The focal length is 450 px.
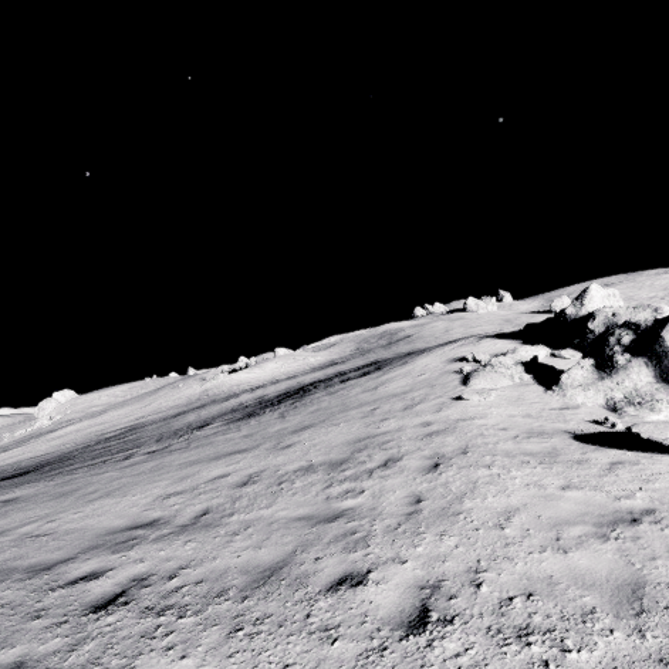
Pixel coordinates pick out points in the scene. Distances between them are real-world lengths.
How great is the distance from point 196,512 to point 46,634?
11.7 ft

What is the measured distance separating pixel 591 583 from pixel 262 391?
29904mm

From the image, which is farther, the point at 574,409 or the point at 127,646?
the point at 574,409

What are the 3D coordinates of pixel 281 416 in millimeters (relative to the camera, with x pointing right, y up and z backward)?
(-2030, -3074, -17089)

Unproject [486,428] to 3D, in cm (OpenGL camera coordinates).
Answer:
(340, -213, -1095)

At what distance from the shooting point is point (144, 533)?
8433 mm

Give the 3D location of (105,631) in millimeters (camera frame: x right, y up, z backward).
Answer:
(-2795, -3602, -5539)

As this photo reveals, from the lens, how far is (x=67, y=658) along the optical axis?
5130mm

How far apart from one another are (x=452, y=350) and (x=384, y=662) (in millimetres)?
17632

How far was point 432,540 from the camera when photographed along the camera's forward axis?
6.54 metres

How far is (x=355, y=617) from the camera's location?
524cm

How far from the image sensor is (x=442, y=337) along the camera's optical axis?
47.0 m

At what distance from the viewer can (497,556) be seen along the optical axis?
6030 millimetres

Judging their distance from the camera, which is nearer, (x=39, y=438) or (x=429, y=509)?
(x=429, y=509)

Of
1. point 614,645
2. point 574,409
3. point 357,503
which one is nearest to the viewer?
point 614,645

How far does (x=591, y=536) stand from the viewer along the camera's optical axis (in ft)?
20.9

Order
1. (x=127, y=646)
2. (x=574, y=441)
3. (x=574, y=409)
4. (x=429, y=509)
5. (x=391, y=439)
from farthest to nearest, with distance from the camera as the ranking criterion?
(x=574, y=409)
(x=391, y=439)
(x=574, y=441)
(x=429, y=509)
(x=127, y=646)

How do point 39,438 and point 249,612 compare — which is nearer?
point 249,612

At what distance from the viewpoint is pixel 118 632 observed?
5.48 meters

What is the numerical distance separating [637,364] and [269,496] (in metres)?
10.3

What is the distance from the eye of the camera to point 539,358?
1745 cm

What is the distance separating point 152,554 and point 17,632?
2.02 m

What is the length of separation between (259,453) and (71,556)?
5.14 m
